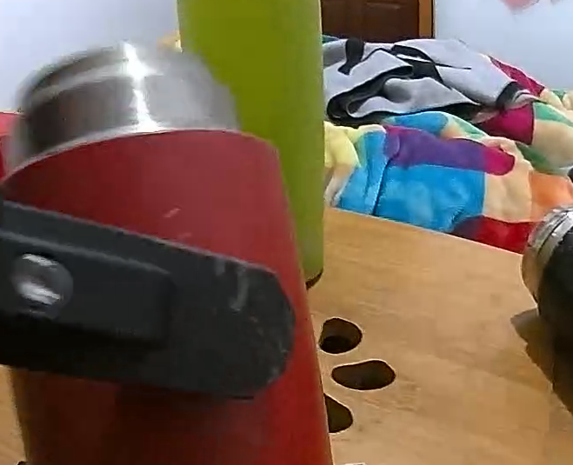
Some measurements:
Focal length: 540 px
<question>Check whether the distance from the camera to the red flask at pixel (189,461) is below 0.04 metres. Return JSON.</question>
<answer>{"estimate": false}</answer>
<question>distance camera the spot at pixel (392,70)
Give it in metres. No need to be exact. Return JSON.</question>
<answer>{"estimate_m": 0.77}</answer>
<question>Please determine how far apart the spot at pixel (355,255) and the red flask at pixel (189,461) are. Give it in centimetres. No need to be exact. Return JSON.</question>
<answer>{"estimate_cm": 23}</answer>
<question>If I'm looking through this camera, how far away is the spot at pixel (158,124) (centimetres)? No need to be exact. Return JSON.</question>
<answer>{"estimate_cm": 9}</answer>
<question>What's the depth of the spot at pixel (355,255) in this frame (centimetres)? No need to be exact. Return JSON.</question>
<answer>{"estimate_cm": 30}</answer>
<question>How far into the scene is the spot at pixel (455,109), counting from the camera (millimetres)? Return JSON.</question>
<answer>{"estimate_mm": 721}</answer>
